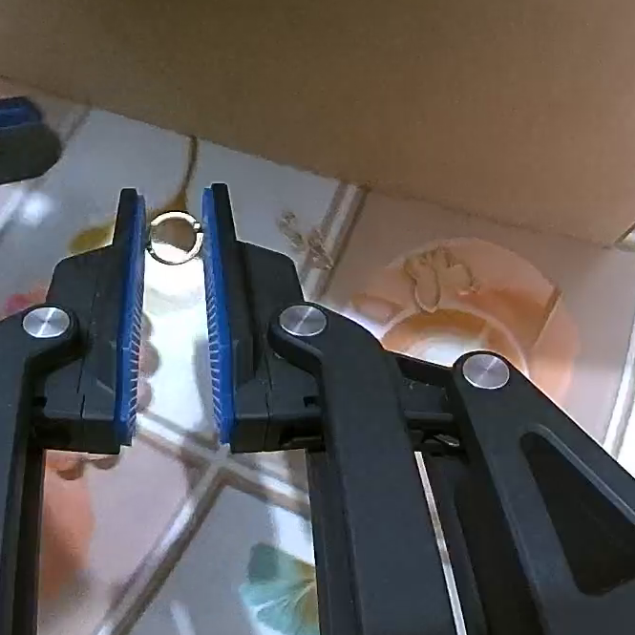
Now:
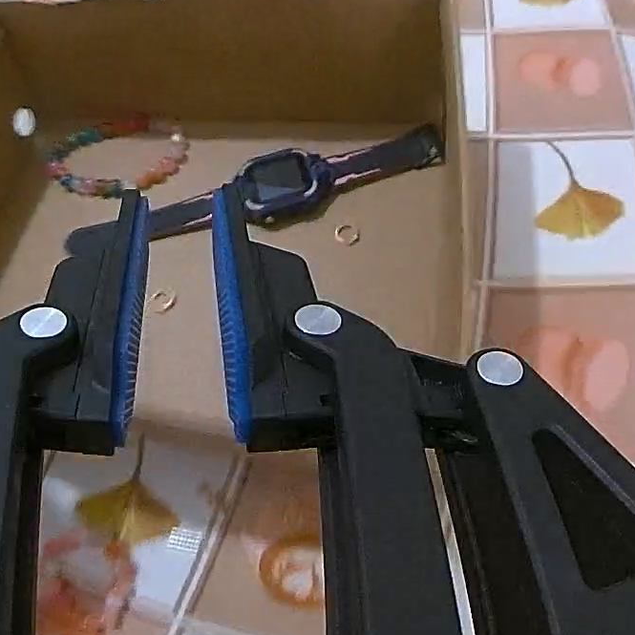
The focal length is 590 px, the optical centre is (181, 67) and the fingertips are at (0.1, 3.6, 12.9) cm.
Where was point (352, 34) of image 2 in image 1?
out of view
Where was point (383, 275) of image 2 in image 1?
[532, 13]
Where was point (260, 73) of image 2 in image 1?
out of view
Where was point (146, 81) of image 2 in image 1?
out of view
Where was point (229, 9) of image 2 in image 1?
out of view
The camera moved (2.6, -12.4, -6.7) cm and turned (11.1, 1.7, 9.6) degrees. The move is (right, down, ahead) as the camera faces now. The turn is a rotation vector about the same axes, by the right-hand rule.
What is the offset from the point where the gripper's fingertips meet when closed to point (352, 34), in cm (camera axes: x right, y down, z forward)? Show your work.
In image 1: out of view, so can't triangulate
Depth by eye ≈ 31.1 cm
Right of the camera ≈ 9.3 cm
Down from the camera ≈ -1.8 cm
From the fingertips = (right, down, depth) - fingertips = (9.3, -1.8, 31.1) - (0.1, 3.6, 12.9) = (9.2, -5.4, 18.2) cm
Between the fingers? no
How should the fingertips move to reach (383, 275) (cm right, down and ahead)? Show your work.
In image 1: (532, 13)
Lens distortion: too large to triangulate
Depth by eye ≈ 28.1 cm
Right of the camera ≈ 10.5 cm
Down from the camera ≈ 10.9 cm
From the fingertips = (right, down, depth) - fingertips = (10.5, 10.9, 28.1) - (0.1, 3.6, 12.9) = (10.4, 7.3, 15.2) cm
Between the fingers? no
